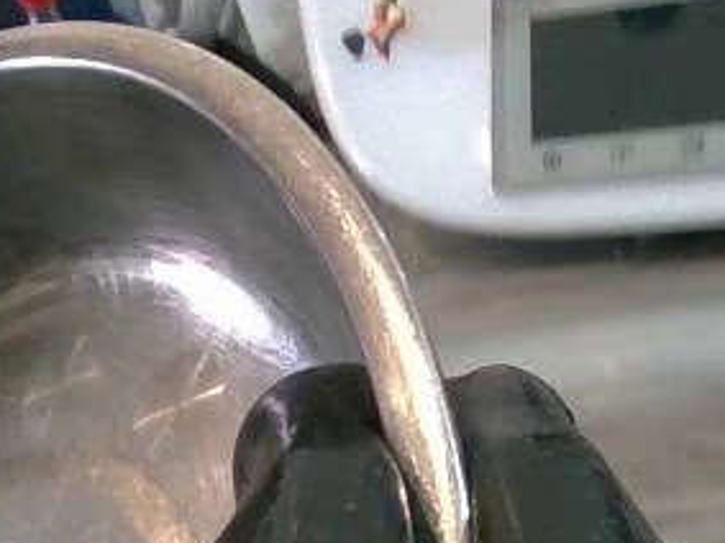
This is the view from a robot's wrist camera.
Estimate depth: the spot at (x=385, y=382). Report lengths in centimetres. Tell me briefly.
Depth: 8.1 cm.
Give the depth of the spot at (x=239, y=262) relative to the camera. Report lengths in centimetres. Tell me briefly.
Depth: 13.6 cm.
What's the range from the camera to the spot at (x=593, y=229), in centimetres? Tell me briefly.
The depth is 35.0 cm.
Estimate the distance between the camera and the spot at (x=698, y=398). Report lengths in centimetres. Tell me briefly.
26.9 cm from the camera.
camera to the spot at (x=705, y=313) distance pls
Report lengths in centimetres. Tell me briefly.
Roughly 31.0 cm from the viewpoint.
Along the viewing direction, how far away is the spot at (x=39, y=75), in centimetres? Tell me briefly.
Estimated at 12.5 cm.
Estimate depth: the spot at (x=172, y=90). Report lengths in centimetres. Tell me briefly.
Looks like 11.1 cm.
